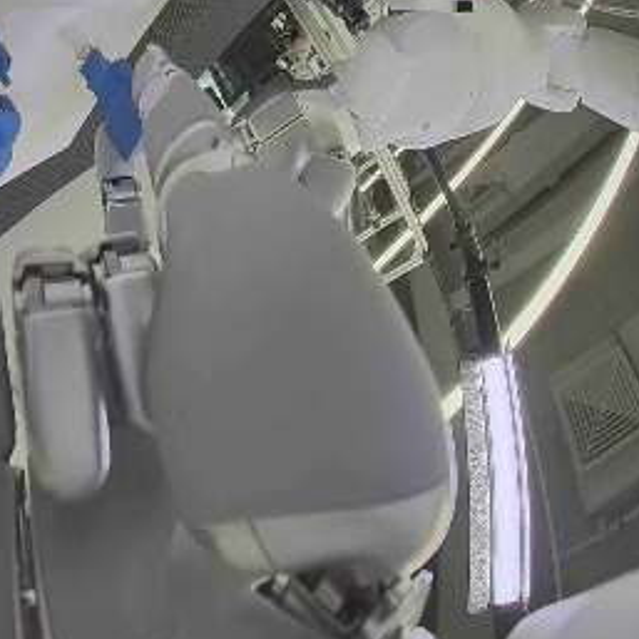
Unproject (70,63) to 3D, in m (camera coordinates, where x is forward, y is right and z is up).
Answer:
(0.137, -0.145, 0.121)

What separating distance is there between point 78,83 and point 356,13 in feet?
2.073

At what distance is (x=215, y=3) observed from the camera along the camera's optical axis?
281mm

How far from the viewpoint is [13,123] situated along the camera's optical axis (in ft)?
0.366

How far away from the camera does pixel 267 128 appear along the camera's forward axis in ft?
0.744

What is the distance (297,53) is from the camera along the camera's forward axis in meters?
1.506

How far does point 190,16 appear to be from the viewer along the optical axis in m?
0.255

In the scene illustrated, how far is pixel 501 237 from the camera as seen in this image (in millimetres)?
3246

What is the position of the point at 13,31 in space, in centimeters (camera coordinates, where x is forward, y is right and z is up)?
(7.4, -12.2, 9.2)

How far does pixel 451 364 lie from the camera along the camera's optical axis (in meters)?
2.641

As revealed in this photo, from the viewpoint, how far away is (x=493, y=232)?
332.8 cm

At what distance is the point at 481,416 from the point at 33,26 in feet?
2.421

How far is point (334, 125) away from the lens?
0.758ft

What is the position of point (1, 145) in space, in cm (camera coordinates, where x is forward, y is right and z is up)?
(10.7, -15.9, 6.5)
